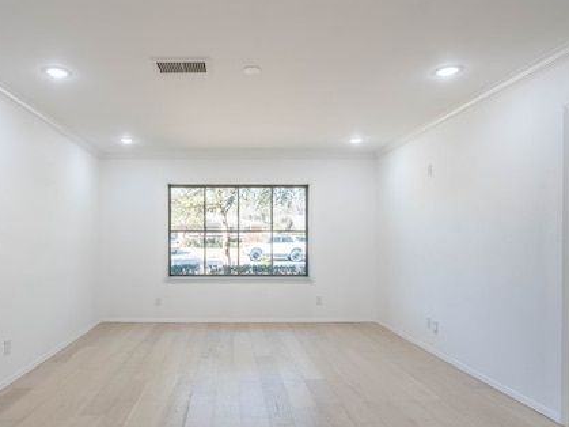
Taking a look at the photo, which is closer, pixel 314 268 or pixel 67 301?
pixel 67 301

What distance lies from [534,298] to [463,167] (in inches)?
55.7

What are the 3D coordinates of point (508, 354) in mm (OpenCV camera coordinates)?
(1731, 1113, 3443)

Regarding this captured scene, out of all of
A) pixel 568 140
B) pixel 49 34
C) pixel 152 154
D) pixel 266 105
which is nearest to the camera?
pixel 49 34

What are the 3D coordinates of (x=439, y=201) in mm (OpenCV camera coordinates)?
(1576, -105, 4575)

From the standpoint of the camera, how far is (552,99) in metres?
3.15

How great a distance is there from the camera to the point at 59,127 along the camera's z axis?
4268mm

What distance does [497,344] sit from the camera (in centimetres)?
358

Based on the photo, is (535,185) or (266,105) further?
(266,105)

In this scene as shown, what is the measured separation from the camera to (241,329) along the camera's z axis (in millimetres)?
5434

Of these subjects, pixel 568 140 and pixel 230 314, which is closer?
pixel 568 140

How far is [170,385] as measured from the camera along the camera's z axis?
3.31 m

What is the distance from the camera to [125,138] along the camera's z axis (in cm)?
499

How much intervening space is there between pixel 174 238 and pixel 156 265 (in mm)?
482

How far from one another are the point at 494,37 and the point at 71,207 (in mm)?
4365

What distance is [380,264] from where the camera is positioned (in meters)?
6.13

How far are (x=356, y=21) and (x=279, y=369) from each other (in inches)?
116

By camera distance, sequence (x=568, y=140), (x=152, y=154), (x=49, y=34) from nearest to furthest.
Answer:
(x=49, y=34) → (x=568, y=140) → (x=152, y=154)

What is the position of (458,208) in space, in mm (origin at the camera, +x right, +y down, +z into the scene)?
(1630, -31, 4230)

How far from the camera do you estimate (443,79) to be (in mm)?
3486

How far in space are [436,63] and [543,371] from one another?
2283 mm

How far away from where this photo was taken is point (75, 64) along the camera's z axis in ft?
9.32

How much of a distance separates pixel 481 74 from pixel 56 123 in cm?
395
